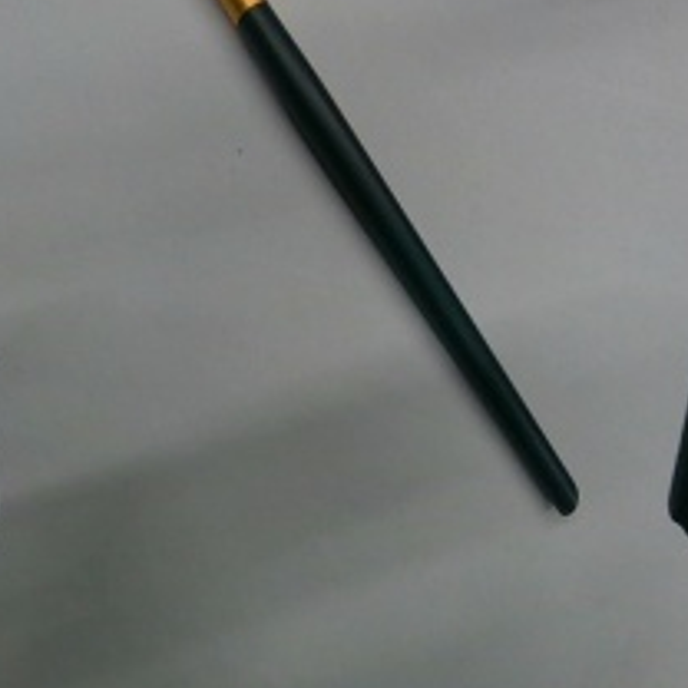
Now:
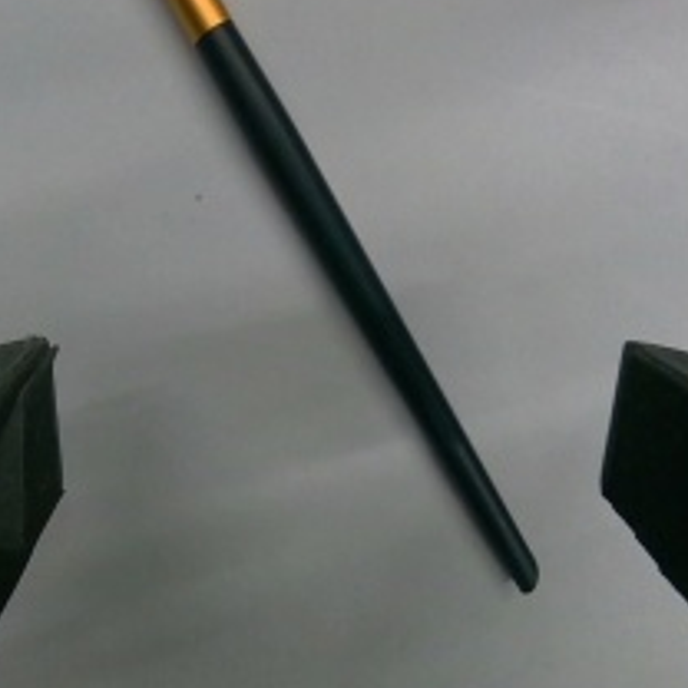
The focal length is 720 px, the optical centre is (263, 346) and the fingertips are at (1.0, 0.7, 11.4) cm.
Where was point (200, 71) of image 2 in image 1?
[239, 49]
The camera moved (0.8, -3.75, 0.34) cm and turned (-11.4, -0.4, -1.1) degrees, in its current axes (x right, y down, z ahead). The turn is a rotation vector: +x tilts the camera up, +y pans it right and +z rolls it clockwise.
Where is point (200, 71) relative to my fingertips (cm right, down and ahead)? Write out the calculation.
Same point in image 1: (239, 49)
Lens distortion: small
Without the rotation = (239, 49) rotated by (11.4, 0.4, 1.1) degrees = (249, -137)
Shift in y = -137 - 71 = -208 px
Pixels from centre = -137 - 346 = -483 px
Depth = (focal length · move down - pixels from centre · move ahead) / shift = (720 · (-3.75) - (-483) · 0.34) / (-208) = (-2700 - (-164.22)) / (-208) = -2535.78 / (-208) = 12.2 cm
Right of the camera = (x - centre x) · depth / focal length = (200 - 263) · 12.2 / 720 = -1.1 cm
Down from the camera = (y - centre y) · depth / focal length = (71 - 346) · 12.2 / 720 = -4.7 cm
Offset = (right, down, depth) - fingertips = (-1.1, -4.7, 12.2) - (1.0, 0.7, 11.4) = (-2.1, -5.4, 0.8) cm
Between the fingers? no
